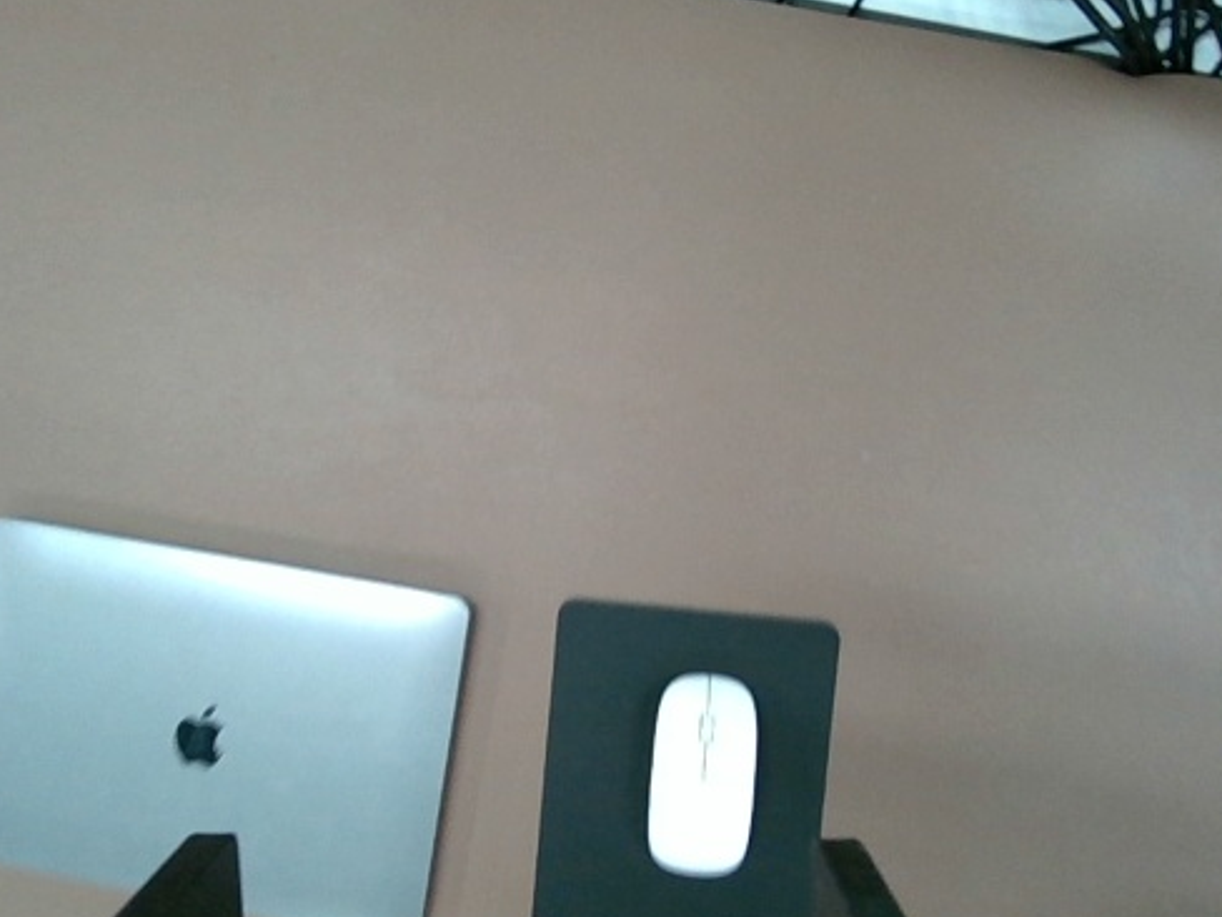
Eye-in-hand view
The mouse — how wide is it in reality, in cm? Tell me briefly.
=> About 5.6 cm across.
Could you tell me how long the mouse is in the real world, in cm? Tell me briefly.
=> Probably 11.3 cm.
